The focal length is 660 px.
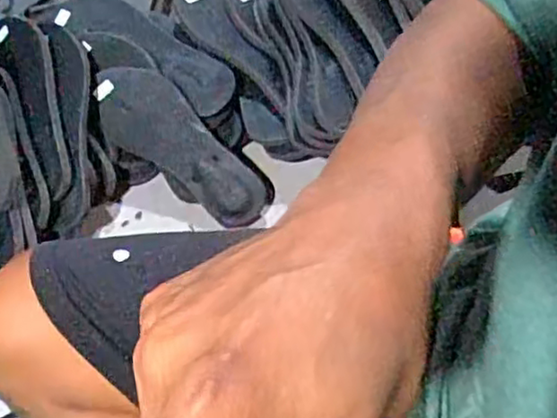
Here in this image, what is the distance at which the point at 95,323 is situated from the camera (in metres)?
0.463

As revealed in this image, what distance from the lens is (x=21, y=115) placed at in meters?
0.693

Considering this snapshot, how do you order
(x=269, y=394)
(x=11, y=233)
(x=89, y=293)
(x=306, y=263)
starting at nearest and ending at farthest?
(x=269, y=394)
(x=306, y=263)
(x=89, y=293)
(x=11, y=233)

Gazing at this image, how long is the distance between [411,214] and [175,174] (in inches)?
20.55

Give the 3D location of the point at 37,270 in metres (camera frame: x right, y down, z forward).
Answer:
(-0.180, 0.046, 0.477)

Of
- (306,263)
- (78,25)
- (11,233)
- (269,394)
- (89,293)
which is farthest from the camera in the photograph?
(78,25)

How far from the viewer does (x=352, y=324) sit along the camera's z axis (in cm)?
19.8

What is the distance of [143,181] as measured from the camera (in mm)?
740

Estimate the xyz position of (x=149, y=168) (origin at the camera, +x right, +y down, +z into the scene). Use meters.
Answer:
(-0.146, -0.046, 0.730)

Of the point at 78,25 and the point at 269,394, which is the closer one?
the point at 269,394

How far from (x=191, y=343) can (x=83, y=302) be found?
0.302 meters

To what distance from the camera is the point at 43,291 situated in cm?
46.5

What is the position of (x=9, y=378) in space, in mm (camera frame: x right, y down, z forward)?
(-199, 125, 477)

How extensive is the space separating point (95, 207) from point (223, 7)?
0.907 feet

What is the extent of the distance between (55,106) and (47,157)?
0.195 feet

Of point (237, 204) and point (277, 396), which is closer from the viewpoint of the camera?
point (277, 396)

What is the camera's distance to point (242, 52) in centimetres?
74.5

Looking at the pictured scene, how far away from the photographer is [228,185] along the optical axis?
72.7 cm

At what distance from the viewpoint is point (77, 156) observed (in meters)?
0.700

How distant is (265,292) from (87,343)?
29.7 cm

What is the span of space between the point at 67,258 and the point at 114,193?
24.8 centimetres

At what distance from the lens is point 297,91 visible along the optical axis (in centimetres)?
70.1
